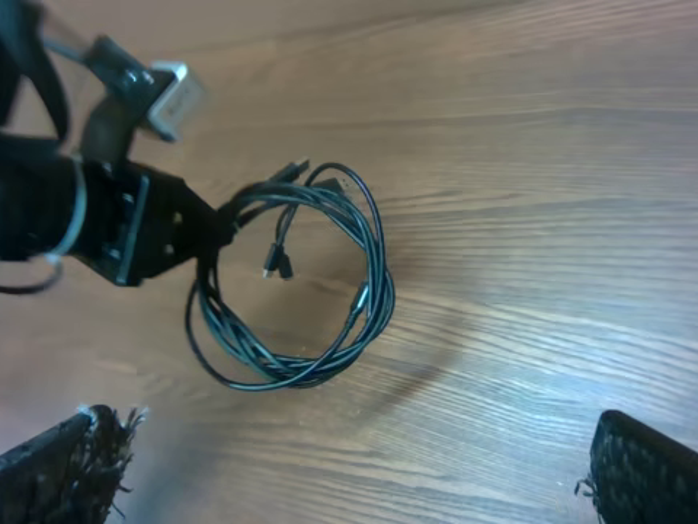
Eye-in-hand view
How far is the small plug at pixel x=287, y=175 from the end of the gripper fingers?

roughly 30.5 cm

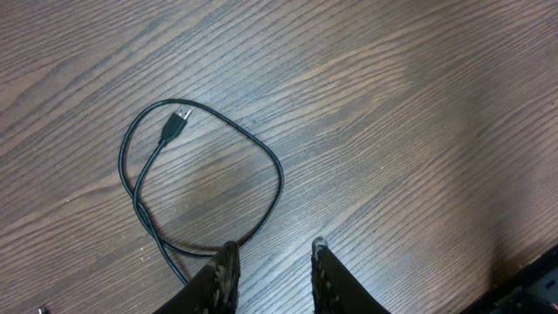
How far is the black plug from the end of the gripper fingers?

roughly 23.6 cm

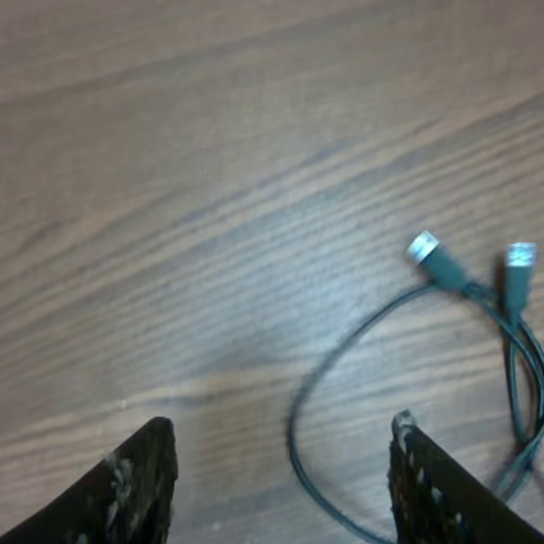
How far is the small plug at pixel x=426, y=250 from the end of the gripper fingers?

roughly 23.4 cm

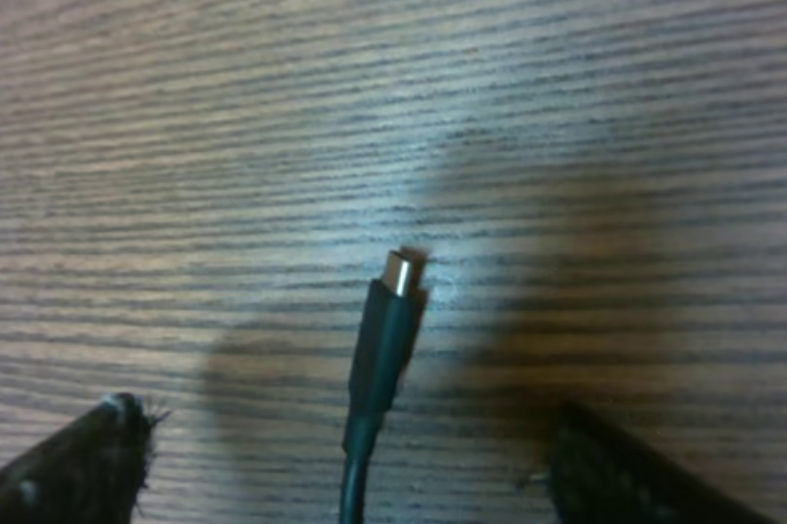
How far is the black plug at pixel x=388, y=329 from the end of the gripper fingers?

roughly 1.9 cm

